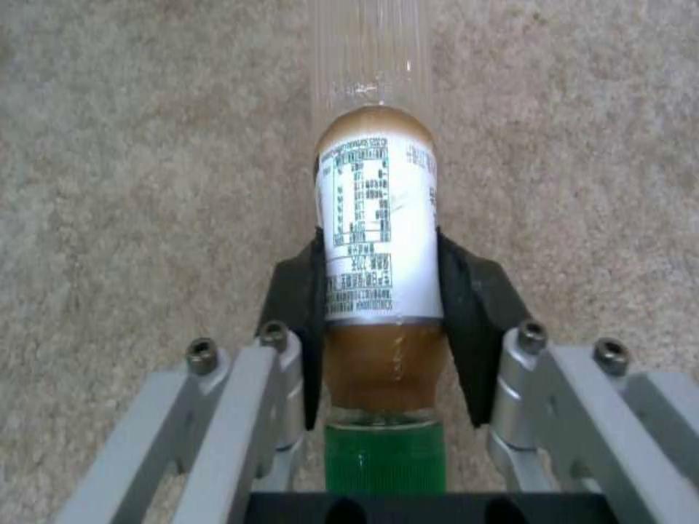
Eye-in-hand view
distance camera to the green cap @ (x=383, y=458) (cm): 10
camera proximity the spot at (x=272, y=263) vs the spot at (x=332, y=68): spot at (x=332, y=68)
range to the spot at (x=39, y=442) (cm): 14
the spot at (x=235, y=78) to the spot at (x=520, y=350) depth separation (cm): 12
distance from the green cap @ (x=383, y=458) to the spot at (x=332, y=68) (cm): 10
depth reading for the spot at (x=408, y=431) (cm): 10
